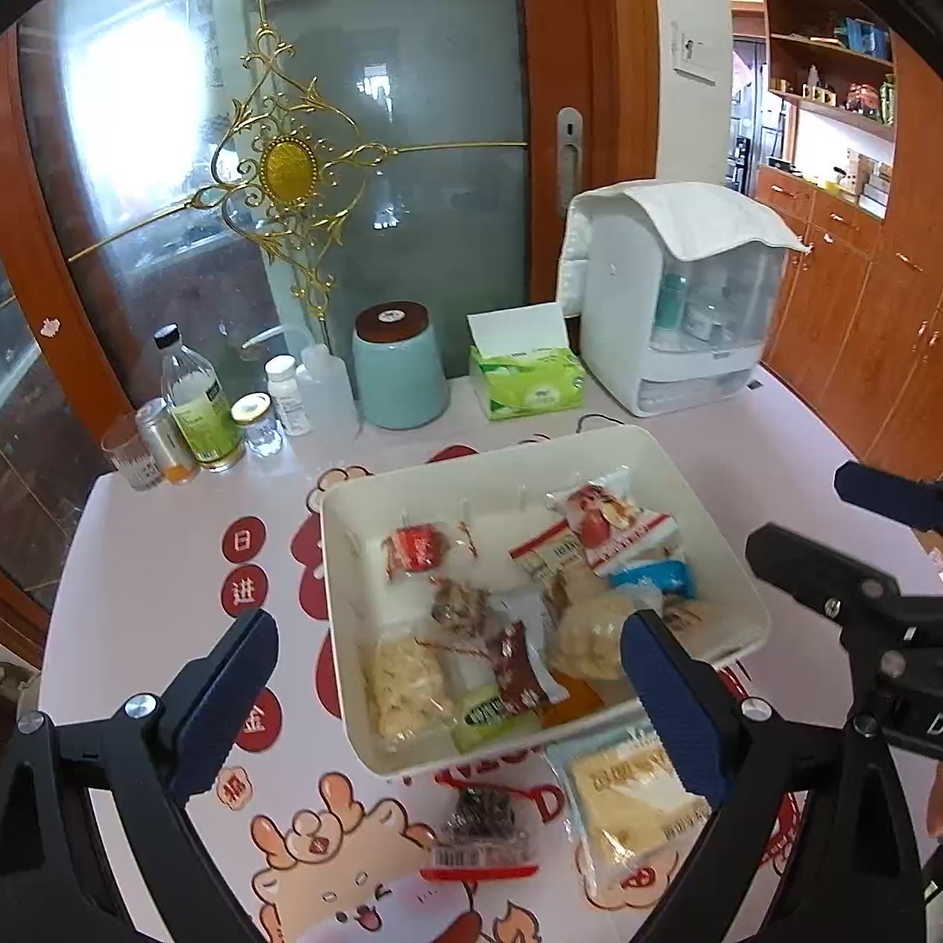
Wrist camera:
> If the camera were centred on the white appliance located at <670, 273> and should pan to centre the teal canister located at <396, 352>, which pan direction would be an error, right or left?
right
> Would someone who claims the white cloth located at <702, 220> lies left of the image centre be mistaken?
yes
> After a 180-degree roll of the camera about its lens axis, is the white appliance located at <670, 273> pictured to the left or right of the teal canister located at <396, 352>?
left
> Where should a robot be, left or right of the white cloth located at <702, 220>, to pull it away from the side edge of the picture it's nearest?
left
